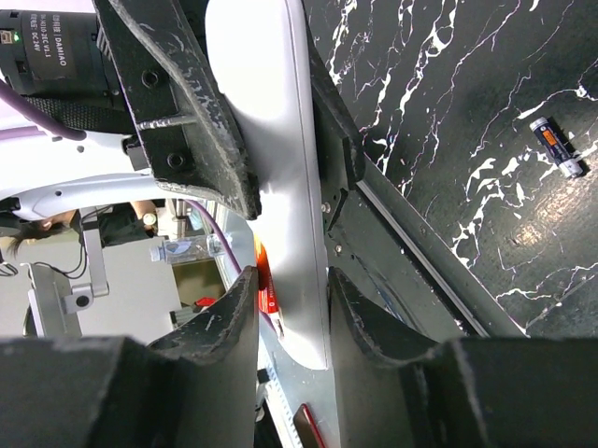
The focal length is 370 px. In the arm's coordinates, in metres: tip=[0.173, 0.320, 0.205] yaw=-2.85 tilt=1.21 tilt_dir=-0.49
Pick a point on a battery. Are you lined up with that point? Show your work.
Battery: at (540, 128)
Going straight down, the gripper lands at: (560, 234)
Gap right in the image: about -0.012 m
Gap up in the image: about 0.069 m
Image right, in the arm's axes = (cos(yaw), sin(yaw)) = (cos(-2.85), sin(-2.85)) = (-0.958, -0.287)
Image up, in the arm's axes = (-sin(yaw), cos(yaw)) = (0.287, -0.958)
Move = gap right * image right + gap up * image up = -0.012 * (-0.958, -0.287) + 0.069 * (0.287, -0.958) = (0.031, -0.063) m
New position = tip + move = (0.173, 0.320) + (0.031, -0.063) = (0.204, 0.257) m
Length of the move = sqrt(0.031^2 + (-0.063)^2) = 0.070 m
Lined up (within 0.02 m)? 0.070 >= 0.02, so no
